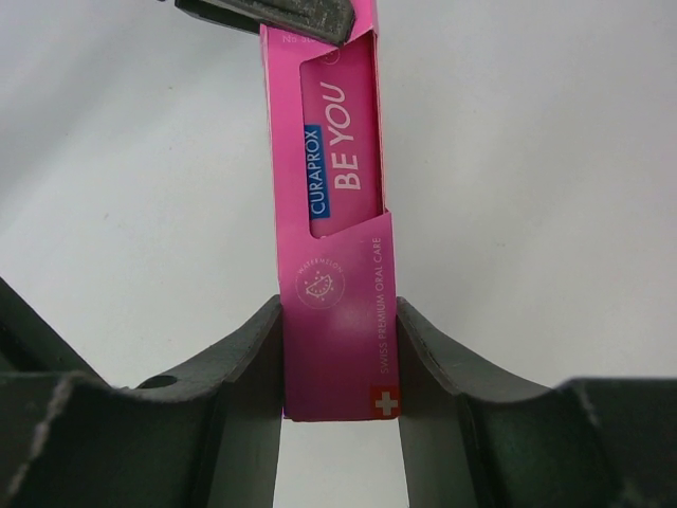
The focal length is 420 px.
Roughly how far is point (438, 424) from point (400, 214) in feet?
0.89

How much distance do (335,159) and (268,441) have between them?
8.7cm

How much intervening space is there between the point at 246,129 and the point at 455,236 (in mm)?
194

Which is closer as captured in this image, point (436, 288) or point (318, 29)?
point (318, 29)

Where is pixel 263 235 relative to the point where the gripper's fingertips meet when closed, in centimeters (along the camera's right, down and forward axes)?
(-6.3, -3.4, 18.5)

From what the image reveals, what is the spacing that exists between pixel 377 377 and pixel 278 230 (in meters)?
0.06

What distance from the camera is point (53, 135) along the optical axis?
14.11 inches

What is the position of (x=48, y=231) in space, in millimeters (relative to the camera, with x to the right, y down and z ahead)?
(-249, -21, 346)

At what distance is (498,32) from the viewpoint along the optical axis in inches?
13.74

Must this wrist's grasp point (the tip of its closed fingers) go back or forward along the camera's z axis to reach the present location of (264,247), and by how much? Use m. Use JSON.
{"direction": "forward", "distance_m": 0.183}

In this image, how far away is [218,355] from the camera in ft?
0.30

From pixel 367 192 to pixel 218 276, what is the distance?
0.736 ft

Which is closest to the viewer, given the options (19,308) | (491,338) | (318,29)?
(318,29)

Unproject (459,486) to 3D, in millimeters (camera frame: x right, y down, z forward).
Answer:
(19, 37, 66)

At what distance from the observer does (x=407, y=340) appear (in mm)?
104

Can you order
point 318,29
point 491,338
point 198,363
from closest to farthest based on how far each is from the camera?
point 198,363 → point 318,29 → point 491,338

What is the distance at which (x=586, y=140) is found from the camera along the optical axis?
331 millimetres

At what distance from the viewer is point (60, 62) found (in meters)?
0.37

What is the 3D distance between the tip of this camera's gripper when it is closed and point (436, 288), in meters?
0.19

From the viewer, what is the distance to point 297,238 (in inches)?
5.13

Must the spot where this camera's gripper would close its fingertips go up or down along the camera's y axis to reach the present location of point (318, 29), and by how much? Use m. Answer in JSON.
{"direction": "up", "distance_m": 0.092}

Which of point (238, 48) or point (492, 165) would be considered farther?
point (238, 48)

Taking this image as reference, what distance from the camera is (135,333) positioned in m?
0.33

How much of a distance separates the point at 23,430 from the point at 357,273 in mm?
102

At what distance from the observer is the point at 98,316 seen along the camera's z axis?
0.33 m

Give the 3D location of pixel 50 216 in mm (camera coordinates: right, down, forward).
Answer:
(-249, -34, 348)

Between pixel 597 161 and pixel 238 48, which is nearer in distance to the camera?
pixel 597 161
